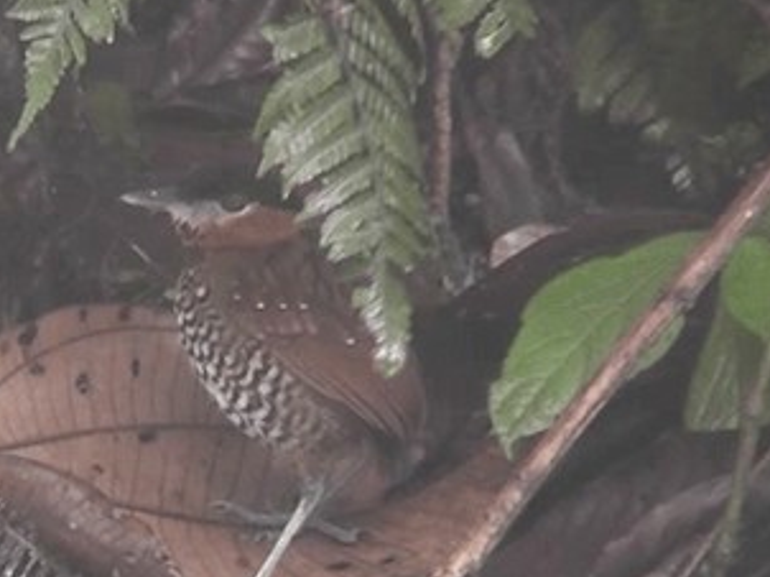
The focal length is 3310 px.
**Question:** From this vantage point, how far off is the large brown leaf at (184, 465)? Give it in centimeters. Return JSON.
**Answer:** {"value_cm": 108.2}

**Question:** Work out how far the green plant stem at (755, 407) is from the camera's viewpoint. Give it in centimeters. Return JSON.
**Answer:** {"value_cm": 107.7}

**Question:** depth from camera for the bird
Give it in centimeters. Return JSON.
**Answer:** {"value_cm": 107.8}

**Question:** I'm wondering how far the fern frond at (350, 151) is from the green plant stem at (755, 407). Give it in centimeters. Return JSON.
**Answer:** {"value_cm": 15.9}

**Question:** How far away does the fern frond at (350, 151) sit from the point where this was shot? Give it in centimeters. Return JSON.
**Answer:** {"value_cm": 104.3}

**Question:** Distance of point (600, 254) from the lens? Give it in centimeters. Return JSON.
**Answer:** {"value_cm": 108.2}

